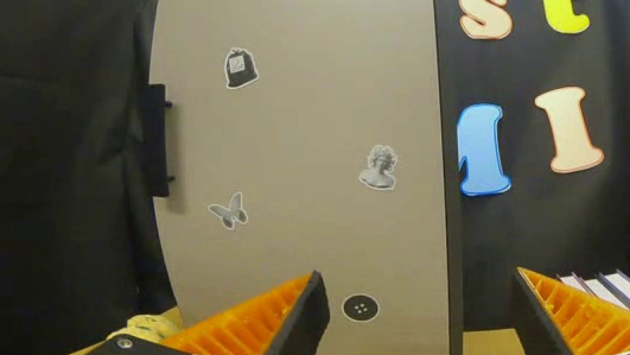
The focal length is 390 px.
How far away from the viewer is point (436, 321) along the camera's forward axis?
393mm

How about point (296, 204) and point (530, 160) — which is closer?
point (296, 204)

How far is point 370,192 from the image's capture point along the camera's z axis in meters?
0.381

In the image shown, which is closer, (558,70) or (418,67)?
(418,67)

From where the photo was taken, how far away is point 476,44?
1.011 m

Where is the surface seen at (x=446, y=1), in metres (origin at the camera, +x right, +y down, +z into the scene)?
(0.136, -0.213, 0.346)

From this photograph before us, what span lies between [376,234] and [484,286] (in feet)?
2.423

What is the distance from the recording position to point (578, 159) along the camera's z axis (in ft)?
2.865

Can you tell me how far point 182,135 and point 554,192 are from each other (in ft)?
3.083

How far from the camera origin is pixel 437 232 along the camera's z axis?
0.376 metres

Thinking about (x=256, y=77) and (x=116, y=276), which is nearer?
(x=256, y=77)

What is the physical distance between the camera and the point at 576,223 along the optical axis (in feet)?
2.821

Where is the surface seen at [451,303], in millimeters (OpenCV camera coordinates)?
(141, 166, 387)

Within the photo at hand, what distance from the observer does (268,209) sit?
404 mm

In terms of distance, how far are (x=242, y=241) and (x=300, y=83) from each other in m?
0.204

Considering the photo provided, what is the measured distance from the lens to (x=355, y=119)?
1.231 ft

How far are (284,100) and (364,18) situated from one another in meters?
0.130
